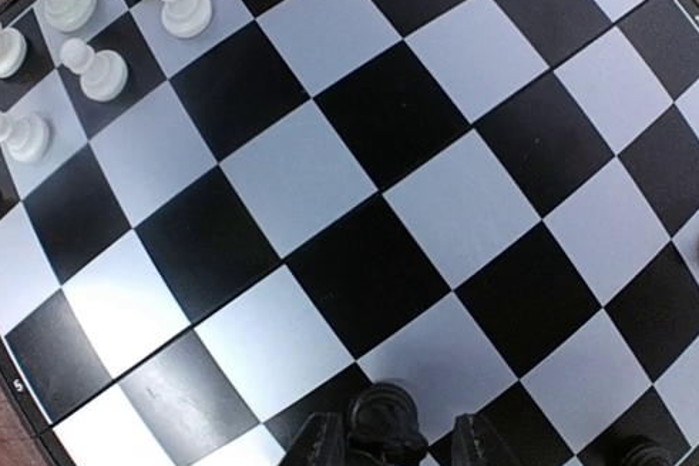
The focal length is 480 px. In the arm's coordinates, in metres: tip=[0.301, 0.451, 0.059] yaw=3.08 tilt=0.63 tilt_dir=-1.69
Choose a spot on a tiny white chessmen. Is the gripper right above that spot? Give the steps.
Tiny white chessmen: pixel (103, 73)
Going straight down, the gripper lands at: (395, 423)
Error right in the picture ≈ -0.084 m
Error up in the picture ≈ 0.091 m
Picture right, in the arm's axes = (cos(yaw), sin(yaw)) = (cos(3.08), sin(3.08)) = (-0.998, 0.062)
Picture up, in the arm's axes = (-sin(yaw), cos(yaw)) = (-0.062, -0.998)
Move = error right · picture right + error up · picture up = -0.084 · (-0.998, 0.062) + 0.091 · (-0.062, -0.998) = (0.078, -0.096) m
New position = tip + move = (0.301, 0.451) + (0.078, -0.096) = (0.379, 0.355) m
Distance to move = √(0.078² + (-0.096)²) = 0.124 m
Lined up (within 0.02 m)? 0.124 ≥ 0.02, so no
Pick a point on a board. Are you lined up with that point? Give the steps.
Board: pixel (437, 166)
Going straight down, the gripper lands at: (395, 423)
Error right in the picture ≈ 0.013 m
Error up in the picture ≈ 0.065 m
Picture right, in the arm's axes = (cos(yaw), sin(yaw)) = (cos(3.08), sin(3.08)) = (-0.998, 0.062)
Picture up, in the arm's axes = (-sin(yaw), cos(yaw)) = (-0.062, -0.998)
Move = error right · picture right + error up · picture up = 0.013 · (-0.998, 0.062) + 0.065 · (-0.062, -0.998) = (-0.017, -0.064) m
New position = tip + move = (0.301, 0.451) + (-0.017, -0.064) = (0.284, 0.387) m
Distance to move = √((-0.017)² + (-0.064)²) = 0.066 m
Lined up (within 0.02 m)? 0.066 ≥ 0.02, so no
